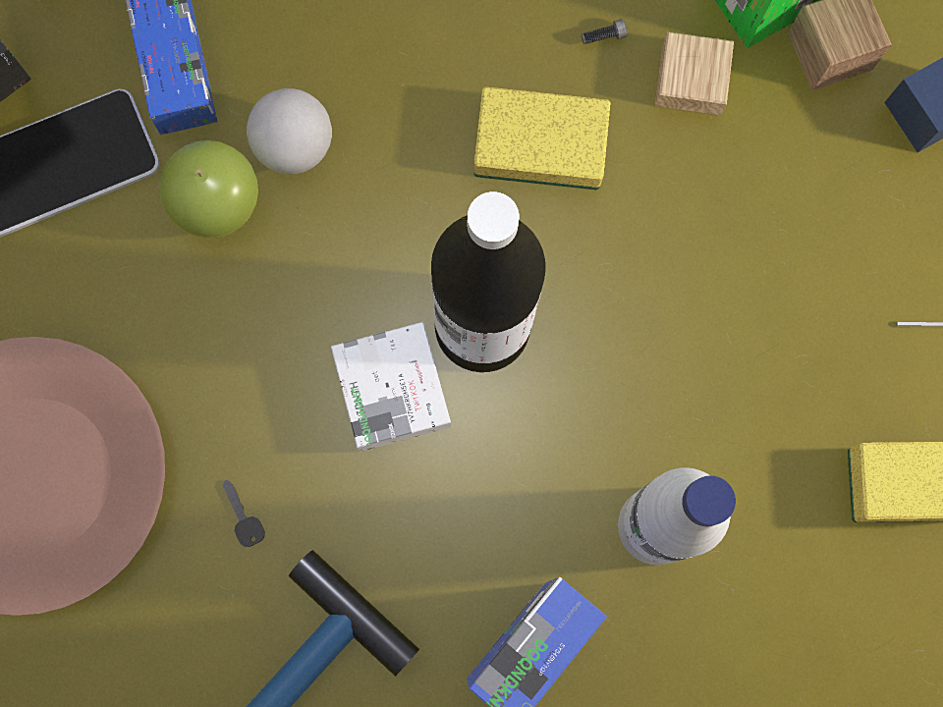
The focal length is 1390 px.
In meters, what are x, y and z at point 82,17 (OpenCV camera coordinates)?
(-0.322, -0.278, 1.146)

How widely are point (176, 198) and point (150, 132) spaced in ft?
0.342

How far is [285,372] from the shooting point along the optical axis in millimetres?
1092

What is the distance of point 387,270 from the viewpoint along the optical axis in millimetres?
1108

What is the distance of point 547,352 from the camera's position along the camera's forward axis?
3.600 feet

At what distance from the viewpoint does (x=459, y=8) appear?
1152 millimetres

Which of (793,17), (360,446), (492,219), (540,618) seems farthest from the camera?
(793,17)

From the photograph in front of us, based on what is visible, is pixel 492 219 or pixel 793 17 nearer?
pixel 492 219

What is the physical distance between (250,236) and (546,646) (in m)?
0.423

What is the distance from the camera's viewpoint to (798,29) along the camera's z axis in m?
1.125

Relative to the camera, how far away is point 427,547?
1.067 meters

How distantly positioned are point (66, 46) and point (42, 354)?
26.2 cm

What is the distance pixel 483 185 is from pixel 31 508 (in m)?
0.435

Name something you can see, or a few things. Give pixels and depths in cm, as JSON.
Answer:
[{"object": "block", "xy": [838, 40], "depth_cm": 109.3}, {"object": "box", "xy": [391, 387], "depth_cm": 106.1}]

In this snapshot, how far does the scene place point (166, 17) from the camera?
1102 mm

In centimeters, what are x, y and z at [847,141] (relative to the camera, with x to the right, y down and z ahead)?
(30.7, -17.3, 113.4)

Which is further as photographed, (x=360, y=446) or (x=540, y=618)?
(x=360, y=446)

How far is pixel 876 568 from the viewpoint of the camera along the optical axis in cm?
106.8
